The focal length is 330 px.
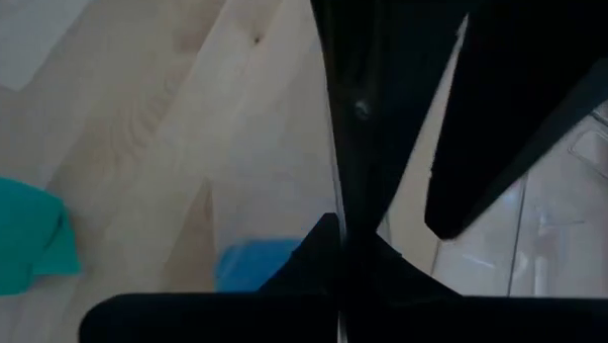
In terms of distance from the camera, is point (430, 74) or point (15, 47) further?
point (15, 47)

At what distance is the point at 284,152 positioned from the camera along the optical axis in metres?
0.269

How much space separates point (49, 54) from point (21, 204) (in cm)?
12.5

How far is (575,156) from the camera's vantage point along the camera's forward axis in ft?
1.326

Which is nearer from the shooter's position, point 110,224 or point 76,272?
point 76,272

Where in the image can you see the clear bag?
[337,179]

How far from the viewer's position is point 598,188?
401 millimetres

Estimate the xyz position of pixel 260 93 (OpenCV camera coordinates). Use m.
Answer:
(-0.037, -0.065, 0.276)

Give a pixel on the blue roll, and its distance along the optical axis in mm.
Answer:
[252, 265], 235 mm

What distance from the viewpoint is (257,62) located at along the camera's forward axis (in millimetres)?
284

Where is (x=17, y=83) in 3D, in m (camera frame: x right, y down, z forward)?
(-0.190, -0.058, 0.216)

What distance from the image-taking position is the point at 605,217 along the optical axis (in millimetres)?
389

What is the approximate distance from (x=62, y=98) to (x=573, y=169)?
0.523 meters

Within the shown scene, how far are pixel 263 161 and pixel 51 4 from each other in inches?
7.57

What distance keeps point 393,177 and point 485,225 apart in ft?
0.962

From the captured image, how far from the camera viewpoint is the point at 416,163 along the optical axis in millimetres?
313

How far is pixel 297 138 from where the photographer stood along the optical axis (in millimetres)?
276

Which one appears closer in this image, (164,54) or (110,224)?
(110,224)

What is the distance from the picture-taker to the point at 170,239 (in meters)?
0.221
